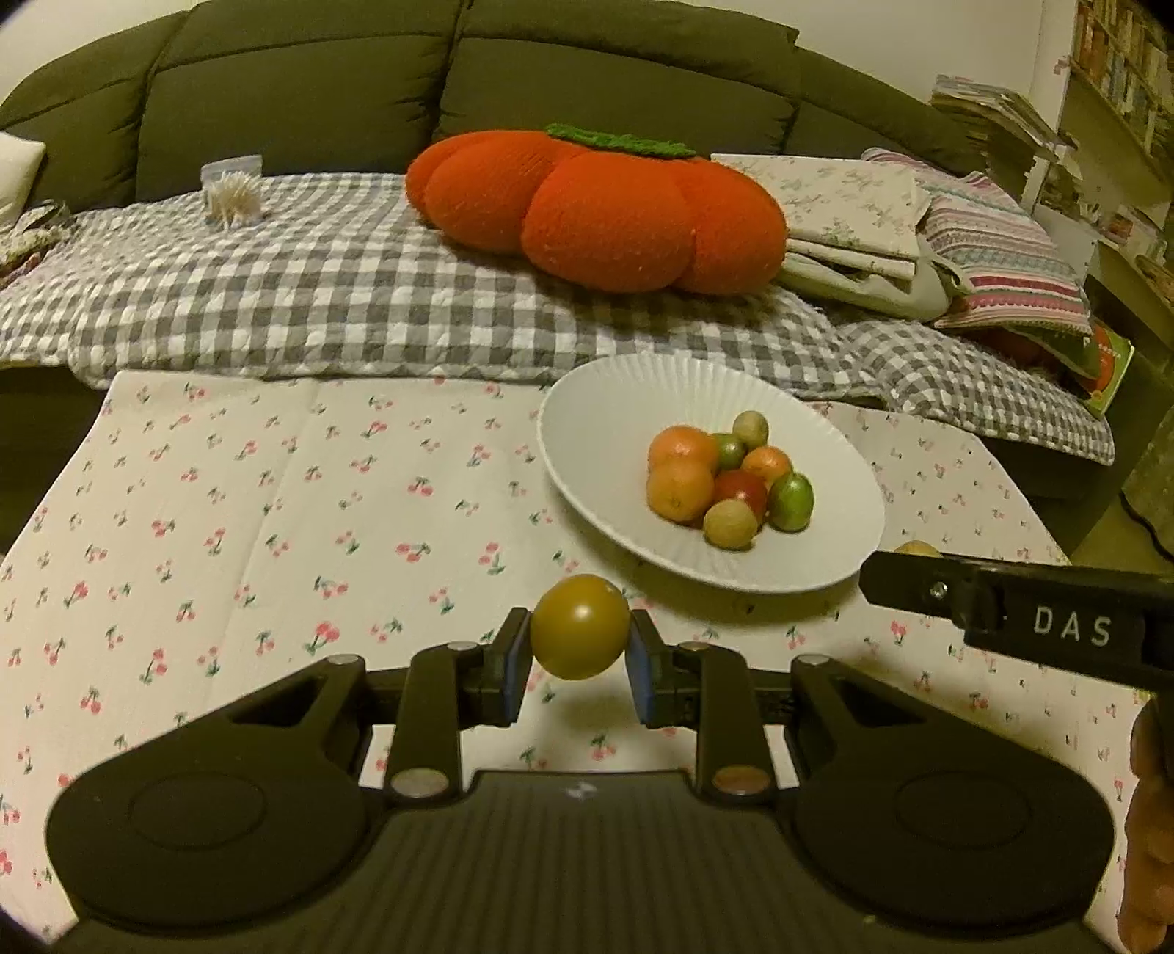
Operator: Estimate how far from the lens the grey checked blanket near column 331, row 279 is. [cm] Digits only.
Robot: 36.5
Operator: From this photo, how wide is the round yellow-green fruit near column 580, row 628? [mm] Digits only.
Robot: 30
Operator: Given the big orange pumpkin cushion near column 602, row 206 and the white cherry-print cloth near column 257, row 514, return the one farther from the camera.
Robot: big orange pumpkin cushion
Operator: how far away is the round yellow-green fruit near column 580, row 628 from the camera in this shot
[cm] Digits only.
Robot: 13.9
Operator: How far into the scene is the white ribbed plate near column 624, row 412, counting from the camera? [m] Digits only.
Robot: 0.352
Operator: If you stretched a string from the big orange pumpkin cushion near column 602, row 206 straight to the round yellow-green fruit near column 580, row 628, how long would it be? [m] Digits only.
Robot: 0.322
